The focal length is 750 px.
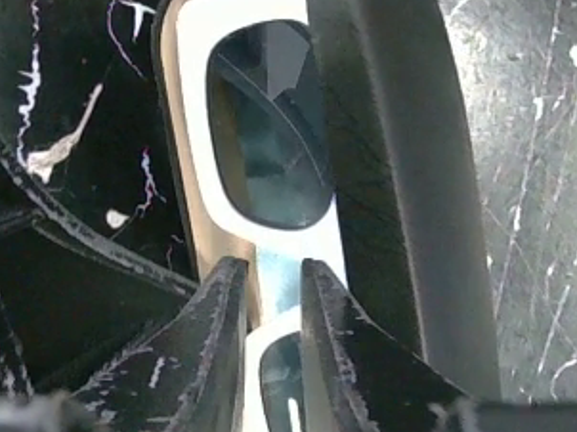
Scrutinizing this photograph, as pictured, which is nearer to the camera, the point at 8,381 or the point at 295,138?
the point at 8,381

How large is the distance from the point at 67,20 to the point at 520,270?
0.474ft

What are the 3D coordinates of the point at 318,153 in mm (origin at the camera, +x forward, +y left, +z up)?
(199, -8, 17)

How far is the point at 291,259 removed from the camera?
0.202 m

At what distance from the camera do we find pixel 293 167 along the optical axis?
0.201m

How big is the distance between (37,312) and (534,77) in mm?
137

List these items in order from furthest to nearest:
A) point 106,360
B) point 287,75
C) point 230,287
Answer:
point 287,75, point 106,360, point 230,287

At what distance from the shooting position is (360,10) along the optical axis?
136 millimetres

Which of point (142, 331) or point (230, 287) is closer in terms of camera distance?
point (230, 287)

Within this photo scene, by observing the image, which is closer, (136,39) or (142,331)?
(142,331)

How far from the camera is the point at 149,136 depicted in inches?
8.24

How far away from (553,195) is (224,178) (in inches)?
3.57

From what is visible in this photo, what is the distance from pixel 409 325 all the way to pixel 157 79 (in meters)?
0.094

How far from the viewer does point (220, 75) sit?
19.1cm

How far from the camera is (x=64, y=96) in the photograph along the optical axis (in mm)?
207

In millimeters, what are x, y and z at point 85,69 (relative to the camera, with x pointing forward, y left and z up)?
(205, 56, 40)

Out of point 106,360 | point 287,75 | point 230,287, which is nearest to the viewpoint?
point 230,287

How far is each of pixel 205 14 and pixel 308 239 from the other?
0.065 metres

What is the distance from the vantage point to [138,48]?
7.95 inches

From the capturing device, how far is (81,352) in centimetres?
16.5

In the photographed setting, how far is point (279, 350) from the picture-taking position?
199 millimetres

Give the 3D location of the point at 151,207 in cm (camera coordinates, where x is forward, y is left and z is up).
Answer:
(21.6, 3.9, 0.3)
